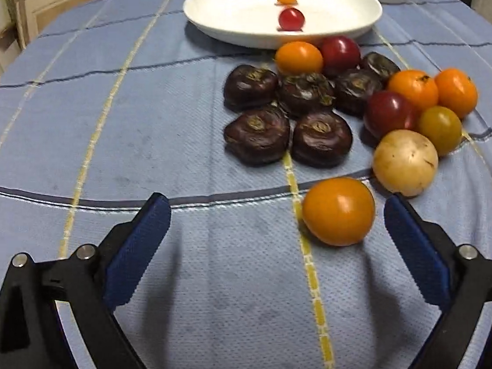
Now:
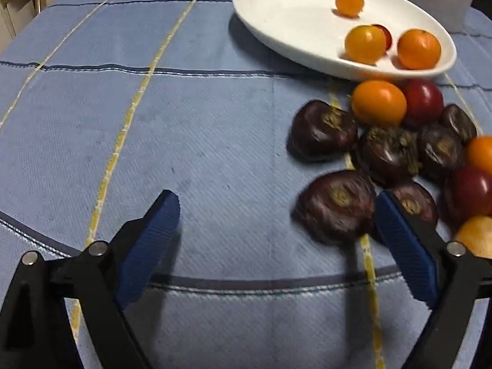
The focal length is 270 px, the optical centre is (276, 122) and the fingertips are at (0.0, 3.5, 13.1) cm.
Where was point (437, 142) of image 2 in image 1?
[352, 80]
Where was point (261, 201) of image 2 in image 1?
[201, 141]
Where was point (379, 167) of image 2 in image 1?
[295, 103]
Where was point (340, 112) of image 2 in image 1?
[265, 71]
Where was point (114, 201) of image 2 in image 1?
[97, 159]
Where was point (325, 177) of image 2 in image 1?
[247, 114]
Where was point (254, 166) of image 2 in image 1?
[198, 119]
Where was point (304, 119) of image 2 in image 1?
[232, 78]
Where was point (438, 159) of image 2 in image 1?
[352, 92]
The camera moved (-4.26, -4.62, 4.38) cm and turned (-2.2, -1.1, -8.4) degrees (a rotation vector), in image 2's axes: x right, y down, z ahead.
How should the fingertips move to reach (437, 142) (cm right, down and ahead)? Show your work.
Match in image 1: (352, 80)
Lens distortion: too large to triangulate
Depth by eye ≈ 16.6 cm
Right of the camera ≈ 11.4 cm
Down from the camera ≈ 1.4 cm
From the fingertips = (right, down, depth) − fingertips = (11.4, 1.4, 16.6) − (0.0, 3.5, 13.1) = (11.4, -2.1, 3.5) cm
Between the fingers? no
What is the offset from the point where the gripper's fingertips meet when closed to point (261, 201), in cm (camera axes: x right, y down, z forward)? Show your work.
Match in image 1: (201, 141)
Lens distortion: small
Without the rotation = (201, 141) rotated by (2.2, 1.1, 8.4) degrees = (205, 120)
Parallax in y = 120 − 201 = -81 px
Pixels from centre = 120 − 122 = -2 px
Depth = (focal length × move down − pixels from centre × move ahead) ÷ parallax = (270 × (-4.62) − (-2) × 4.38) ÷ (-81) = (-1247.4 − (-8.76)) ÷ (-81) = -1238.64 ÷ (-81) = 15.3 cm
Right of the camera ≈ -0.9 cm
Down from the camera ≈ 4.7 cm
From the fingertips = (right, down, depth) − fingertips = (-0.9, 4.7, 15.3) − (0.0, 3.5, 13.1) = (-0.9, 1.2, 2.2) cm
Between the fingers? no
